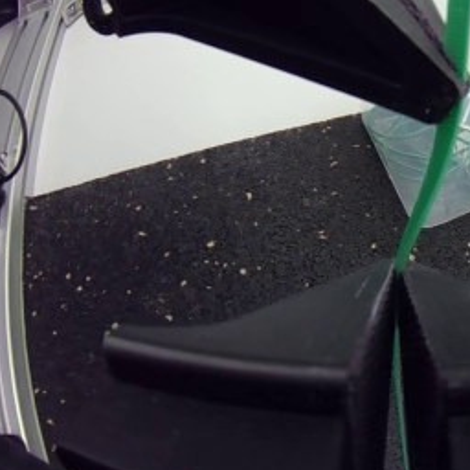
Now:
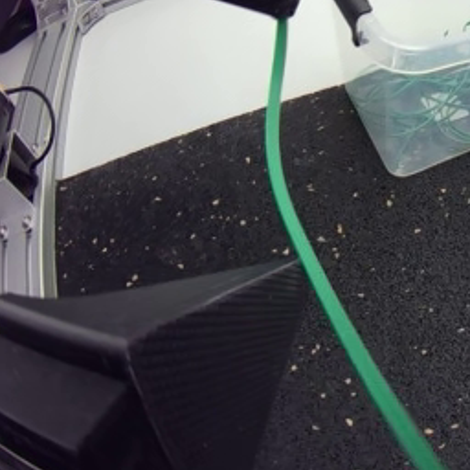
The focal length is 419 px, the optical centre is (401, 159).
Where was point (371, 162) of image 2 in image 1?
[391, 208]
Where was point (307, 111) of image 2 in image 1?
[318, 142]
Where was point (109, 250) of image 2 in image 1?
[84, 289]
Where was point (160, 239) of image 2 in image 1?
[144, 283]
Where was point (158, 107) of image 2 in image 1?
[145, 122]
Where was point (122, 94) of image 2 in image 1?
[104, 102]
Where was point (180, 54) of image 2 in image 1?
[173, 61]
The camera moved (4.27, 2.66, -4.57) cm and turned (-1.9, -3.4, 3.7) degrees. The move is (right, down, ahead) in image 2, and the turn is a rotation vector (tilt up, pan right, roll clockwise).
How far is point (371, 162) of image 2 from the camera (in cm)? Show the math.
In image 1: (391, 208)
Lens distortion: small
With the camera's turn undone = (391, 208) rotated by (1.9, 3.4, -3.7) degrees = (419, 194)
Parallax in x = 419 - 371 = 48 px
Pixels from centre = 419 - 401 = 18 px
Depth = (focal length · move right - pixels from centre · move ahead) / parallax = (419 · 4.27 - 18 · (-4.57)) / 48 = (1789.13 - (-82.26)) / 48 = 1871.39 / 48 = 39.0 cm
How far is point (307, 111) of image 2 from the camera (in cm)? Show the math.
In image 1: (318, 142)
Lens distortion: small
With the camera's turn undone = (318, 142) rotated by (1.9, 3.4, -3.7) degrees = (342, 133)
Parallax in x = 342 - 307 = 35 px
Pixels from centre = 342 - 401 = -59 px
Depth = (focal length · move right - pixels from centre · move ahead) / parallax = (419 · 4.27 - (-59) · (-4.57)) / 35 = (1789.13 - 269.63) / 35 = 1519.5 / 35 = 43.4 cm
